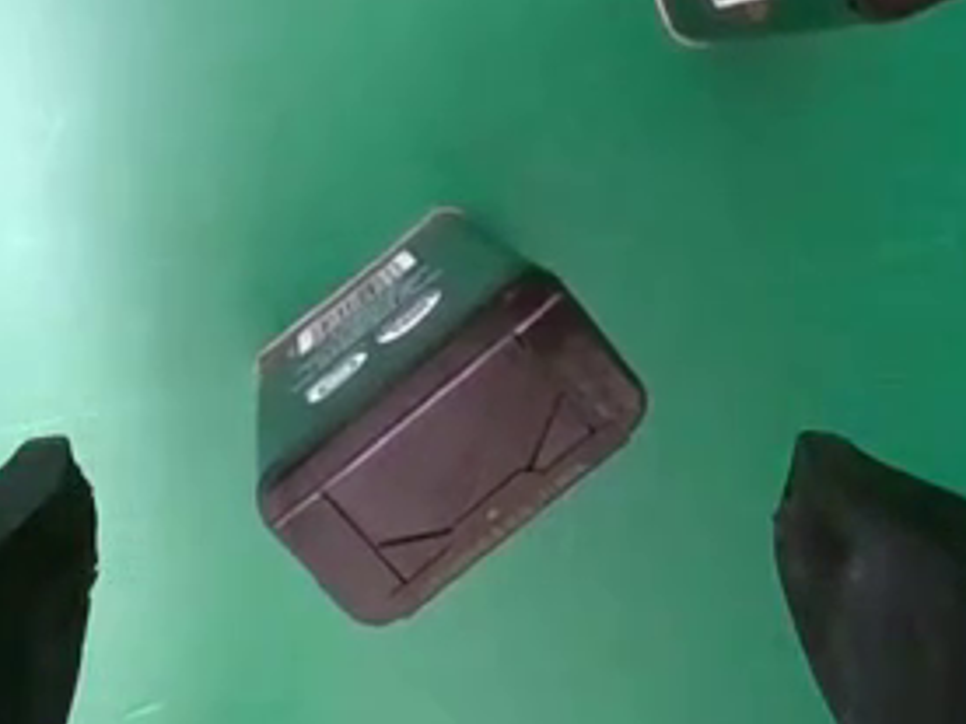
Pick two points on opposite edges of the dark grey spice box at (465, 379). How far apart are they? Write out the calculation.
Real size ≈ 5.7 cm
Edges: (273, 533), (571, 295)
Apparent size = √((571 - 273)² + (533 - 295)²) = 381 px
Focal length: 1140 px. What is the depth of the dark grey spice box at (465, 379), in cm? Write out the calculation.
Distance from the camera = focal length × real size / apparent size = 1140 × 5.7 / 381 = 17.1 cm
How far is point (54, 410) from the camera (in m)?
0.250
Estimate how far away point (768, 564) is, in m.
0.268
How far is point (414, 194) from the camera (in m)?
0.246
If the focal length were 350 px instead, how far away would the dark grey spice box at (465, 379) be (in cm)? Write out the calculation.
Distance from the camera = focal length × real size / apparent size = 350 × 5.7 / 381 = 5.2 cm
